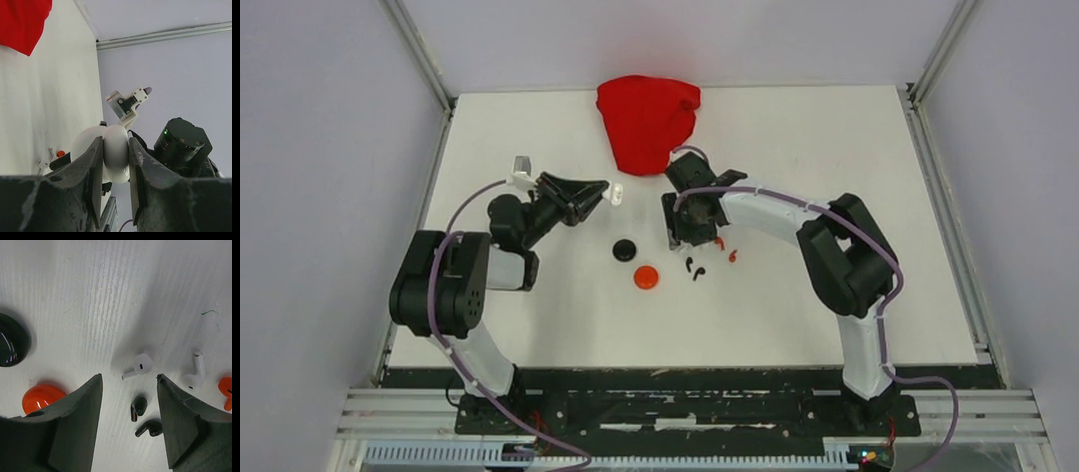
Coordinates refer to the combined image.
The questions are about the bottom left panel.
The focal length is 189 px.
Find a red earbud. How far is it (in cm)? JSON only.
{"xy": [229, 389], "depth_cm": 14.0}
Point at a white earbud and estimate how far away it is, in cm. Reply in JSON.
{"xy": [141, 365], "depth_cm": 15.3}
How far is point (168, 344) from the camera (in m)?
0.144
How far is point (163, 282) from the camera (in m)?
0.124
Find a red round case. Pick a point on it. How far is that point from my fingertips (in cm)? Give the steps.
Where the fingertips would meet: at (129, 378), depth ≈ 14.9 cm
Red round case: at (42, 396), depth ≈ 17.5 cm
Ahead = object depth - fingertip depth = 17.5 - 14.9 = 2.6 cm
Right of the fingertips ≈ -8.1 cm
Down from the fingertips ≈ 2.1 cm
Total distance = sqrt(ahead^2 + right^2 + down^2) = sqrt(2.6^2 + (-8.1)^2 + 2.1^2) = 8.8 cm
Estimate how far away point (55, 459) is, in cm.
6.3
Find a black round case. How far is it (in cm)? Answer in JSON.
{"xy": [1, 339], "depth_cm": 15.1}
